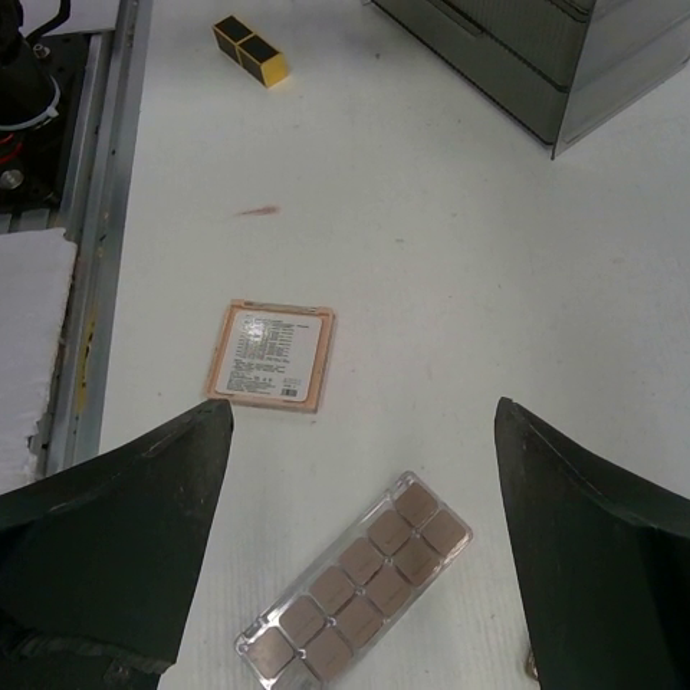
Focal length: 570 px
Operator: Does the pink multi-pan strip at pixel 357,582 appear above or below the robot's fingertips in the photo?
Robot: Below.
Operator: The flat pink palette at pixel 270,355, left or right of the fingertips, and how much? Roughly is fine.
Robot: 67 mm to the left.
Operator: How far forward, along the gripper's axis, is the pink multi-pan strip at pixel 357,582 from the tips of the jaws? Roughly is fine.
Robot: 11 mm.
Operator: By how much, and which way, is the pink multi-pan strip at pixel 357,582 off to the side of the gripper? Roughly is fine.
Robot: 9 mm to the left.
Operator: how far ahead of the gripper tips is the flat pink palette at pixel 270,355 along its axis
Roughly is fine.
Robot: 142 mm.
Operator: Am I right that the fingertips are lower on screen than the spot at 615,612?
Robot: No.
